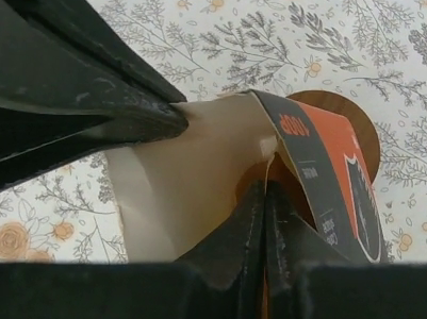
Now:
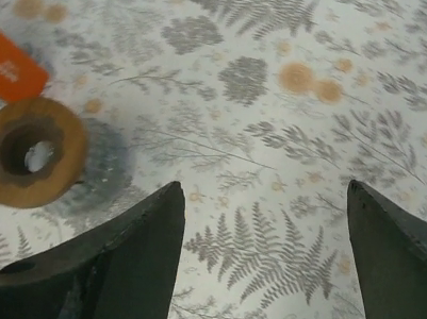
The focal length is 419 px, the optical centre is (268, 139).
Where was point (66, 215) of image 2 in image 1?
hidden
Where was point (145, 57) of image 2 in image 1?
[388, 59]
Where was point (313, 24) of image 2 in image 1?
out of view
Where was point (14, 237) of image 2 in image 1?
hidden
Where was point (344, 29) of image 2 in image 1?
out of view
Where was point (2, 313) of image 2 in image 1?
on the gripper
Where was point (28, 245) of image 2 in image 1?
hidden
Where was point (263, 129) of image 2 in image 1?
out of view
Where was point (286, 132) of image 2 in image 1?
out of view
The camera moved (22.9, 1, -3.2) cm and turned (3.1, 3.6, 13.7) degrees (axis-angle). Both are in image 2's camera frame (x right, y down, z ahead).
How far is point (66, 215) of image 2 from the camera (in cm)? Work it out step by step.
Same point in image 1: hidden, so can't triangulate
Estimated depth ≈ 44.8 cm
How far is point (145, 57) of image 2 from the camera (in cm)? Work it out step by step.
Same point in image 1: (388, 59)
Lens distortion: small
With the camera's turn undone = (388, 59) rotated by (-3.1, -3.6, -13.7) degrees = (340, 61)
Disparity in x = 340 - 145 = 195 px
Pixels from centre = 340 - 268 = 72 px
Depth = (focal length * move right - pixels from centre * move ahead) / disparity = (419 * 22.9 - 72 * (-3.2)) / 195 = (9595.1 - (-230.4)) / 195 = 9825.5 / 195 = 50.4 cm
